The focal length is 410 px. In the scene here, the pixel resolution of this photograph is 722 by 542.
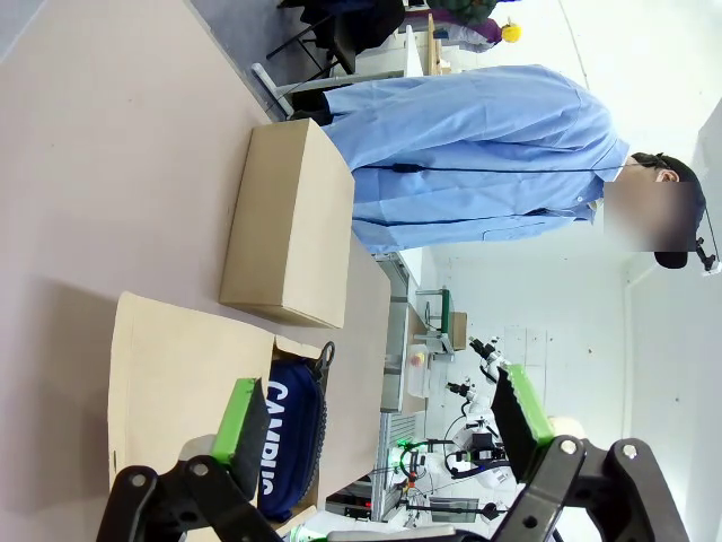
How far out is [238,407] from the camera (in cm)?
11.9

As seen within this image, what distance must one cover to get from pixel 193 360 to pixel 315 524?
0.88 meters

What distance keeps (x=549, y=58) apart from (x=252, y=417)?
10.284 ft

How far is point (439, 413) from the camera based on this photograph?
11.073ft

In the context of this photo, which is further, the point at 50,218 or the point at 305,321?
the point at 305,321

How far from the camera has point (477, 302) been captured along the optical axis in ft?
13.21

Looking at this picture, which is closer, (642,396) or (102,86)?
(102,86)

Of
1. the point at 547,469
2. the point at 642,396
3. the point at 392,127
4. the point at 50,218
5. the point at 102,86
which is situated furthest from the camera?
the point at 642,396

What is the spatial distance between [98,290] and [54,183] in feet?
0.32

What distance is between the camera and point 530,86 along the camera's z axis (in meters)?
0.68

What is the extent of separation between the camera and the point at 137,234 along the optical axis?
34.1cm

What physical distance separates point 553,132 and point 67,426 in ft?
2.79

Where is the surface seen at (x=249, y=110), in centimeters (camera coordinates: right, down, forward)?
(-15.0, -22.5, 50.8)

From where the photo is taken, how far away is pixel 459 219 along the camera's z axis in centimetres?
86.6

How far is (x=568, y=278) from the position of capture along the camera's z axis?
3845 mm

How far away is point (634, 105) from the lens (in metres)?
2.37

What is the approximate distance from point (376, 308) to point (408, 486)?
5.518 feet

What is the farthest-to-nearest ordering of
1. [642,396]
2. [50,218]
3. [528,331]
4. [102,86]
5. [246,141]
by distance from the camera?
[528,331] → [642,396] → [246,141] → [102,86] → [50,218]

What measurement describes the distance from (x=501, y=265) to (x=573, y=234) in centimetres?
88.5

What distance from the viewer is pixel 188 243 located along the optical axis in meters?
0.41

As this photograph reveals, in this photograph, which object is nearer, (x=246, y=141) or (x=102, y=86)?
(x=102, y=86)

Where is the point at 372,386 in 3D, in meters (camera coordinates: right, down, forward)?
(0.033, 0.301, 1.096)

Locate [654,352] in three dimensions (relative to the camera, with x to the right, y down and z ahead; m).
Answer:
(2.631, 0.678, 2.953)
